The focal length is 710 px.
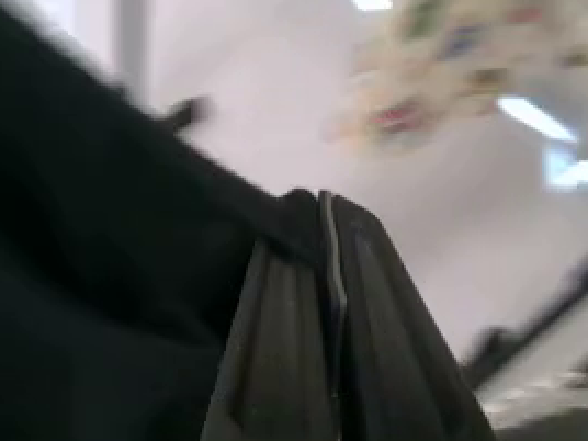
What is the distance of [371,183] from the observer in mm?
1406

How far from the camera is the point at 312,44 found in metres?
1.578

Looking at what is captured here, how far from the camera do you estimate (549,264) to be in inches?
54.74

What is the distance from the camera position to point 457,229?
54.70 inches

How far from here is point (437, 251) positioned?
135.1 centimetres

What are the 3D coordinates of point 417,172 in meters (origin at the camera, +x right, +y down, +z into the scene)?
(0.246, -0.095, 1.442)

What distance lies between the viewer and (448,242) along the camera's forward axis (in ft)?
4.478

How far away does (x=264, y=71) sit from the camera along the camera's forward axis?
150.4 cm

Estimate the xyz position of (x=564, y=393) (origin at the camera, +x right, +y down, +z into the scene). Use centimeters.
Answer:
(29.1, 18.8, 77.6)

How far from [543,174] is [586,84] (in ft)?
0.672

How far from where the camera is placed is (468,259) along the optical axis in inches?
53.38

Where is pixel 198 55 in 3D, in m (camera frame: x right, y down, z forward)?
(-0.202, -0.344, 1.491)

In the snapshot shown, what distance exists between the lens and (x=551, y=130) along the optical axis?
61.97 inches
